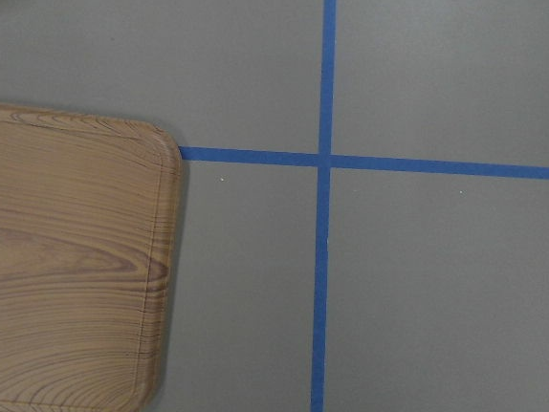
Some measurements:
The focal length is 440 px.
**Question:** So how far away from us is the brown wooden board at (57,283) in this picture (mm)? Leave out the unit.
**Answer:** 306

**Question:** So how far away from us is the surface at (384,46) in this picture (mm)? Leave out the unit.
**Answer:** 357

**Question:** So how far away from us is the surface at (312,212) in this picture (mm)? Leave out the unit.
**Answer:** 342

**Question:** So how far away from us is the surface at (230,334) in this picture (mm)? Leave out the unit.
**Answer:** 329

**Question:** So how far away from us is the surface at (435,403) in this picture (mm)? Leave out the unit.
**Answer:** 347

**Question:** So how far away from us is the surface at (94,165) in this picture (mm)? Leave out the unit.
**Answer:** 311

